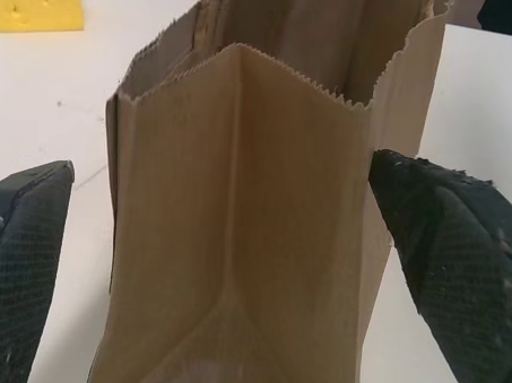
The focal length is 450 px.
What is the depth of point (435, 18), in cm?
13.3
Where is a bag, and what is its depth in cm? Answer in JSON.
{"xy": [249, 119], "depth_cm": 11.9}
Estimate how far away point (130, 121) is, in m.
0.10
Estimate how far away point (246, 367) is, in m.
0.16
